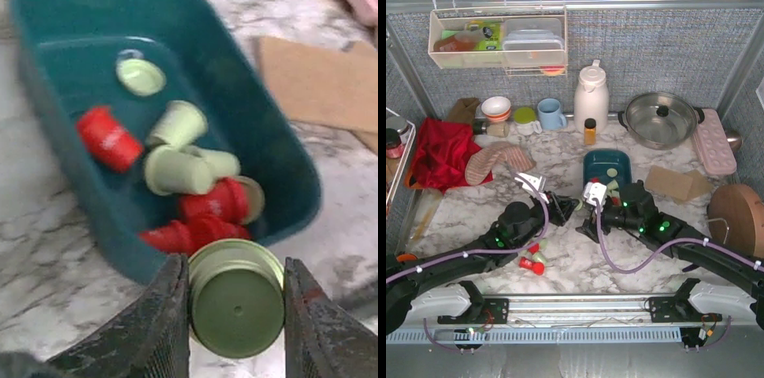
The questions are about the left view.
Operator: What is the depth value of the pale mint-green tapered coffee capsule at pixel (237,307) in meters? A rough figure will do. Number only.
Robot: 0.13
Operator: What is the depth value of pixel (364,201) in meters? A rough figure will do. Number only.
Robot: 0.47
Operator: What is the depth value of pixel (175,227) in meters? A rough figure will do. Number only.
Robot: 0.34
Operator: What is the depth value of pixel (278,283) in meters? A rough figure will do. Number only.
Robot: 0.13
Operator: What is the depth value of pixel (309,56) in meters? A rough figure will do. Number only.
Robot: 0.53
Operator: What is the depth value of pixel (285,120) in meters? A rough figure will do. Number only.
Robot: 0.38
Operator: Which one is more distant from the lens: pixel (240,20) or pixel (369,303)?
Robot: pixel (240,20)
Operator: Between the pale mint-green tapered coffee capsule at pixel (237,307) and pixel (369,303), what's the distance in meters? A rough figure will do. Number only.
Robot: 0.06
